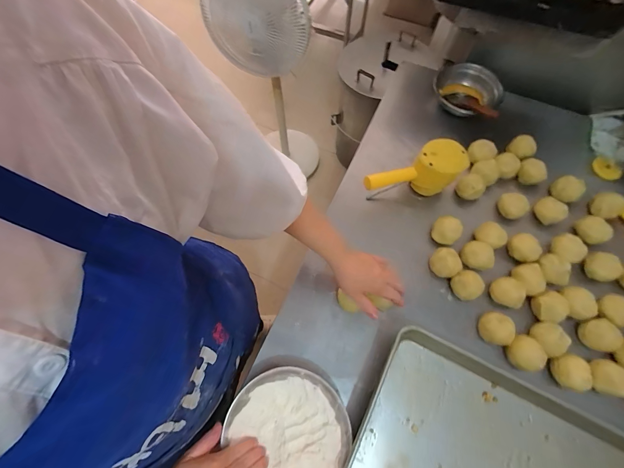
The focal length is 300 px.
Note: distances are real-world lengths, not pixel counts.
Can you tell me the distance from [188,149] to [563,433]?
68.0 centimetres

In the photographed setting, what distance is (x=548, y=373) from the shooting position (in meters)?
0.52

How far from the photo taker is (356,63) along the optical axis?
119.2 cm

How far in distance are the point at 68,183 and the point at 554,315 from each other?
70.8cm

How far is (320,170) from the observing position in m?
1.79

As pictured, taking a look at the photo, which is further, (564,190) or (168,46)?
(564,190)

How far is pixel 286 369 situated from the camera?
48.4 cm

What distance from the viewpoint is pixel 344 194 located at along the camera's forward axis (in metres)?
0.73

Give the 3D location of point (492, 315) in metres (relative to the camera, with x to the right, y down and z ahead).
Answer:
(0.325, 0.147, 0.534)

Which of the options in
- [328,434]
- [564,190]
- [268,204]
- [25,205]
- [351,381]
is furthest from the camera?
[564,190]

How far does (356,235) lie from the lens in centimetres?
71.0

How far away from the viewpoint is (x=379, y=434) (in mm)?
467

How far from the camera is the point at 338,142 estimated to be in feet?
5.16

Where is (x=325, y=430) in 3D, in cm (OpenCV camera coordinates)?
(2.2, 30.5, 46.3)

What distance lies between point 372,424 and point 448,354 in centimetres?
16.9

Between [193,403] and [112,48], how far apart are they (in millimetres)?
371

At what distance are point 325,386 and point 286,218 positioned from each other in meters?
0.28

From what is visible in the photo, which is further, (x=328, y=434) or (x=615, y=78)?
(x=615, y=78)

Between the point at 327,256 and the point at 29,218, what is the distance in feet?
1.19

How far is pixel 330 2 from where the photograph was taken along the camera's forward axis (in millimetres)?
1645

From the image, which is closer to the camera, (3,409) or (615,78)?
(3,409)

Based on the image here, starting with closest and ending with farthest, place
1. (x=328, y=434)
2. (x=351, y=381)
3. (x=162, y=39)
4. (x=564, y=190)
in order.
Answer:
(x=162, y=39) → (x=328, y=434) → (x=351, y=381) → (x=564, y=190)

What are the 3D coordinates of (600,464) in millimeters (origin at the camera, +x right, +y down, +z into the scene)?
(457, 365, 471)
